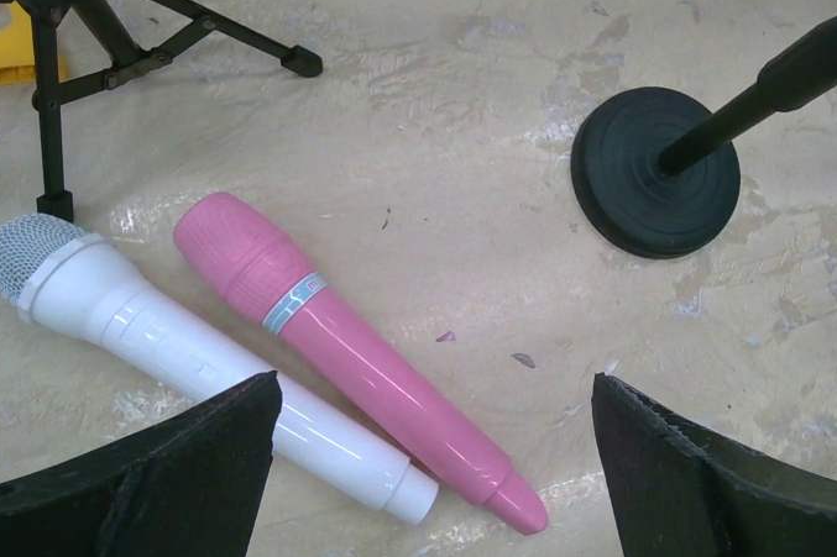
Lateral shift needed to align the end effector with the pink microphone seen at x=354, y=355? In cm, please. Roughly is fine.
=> Left: 5 centimeters
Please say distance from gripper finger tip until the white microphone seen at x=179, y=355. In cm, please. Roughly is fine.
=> 15 centimeters
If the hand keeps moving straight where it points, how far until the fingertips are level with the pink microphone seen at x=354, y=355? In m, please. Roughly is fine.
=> 0.07 meters
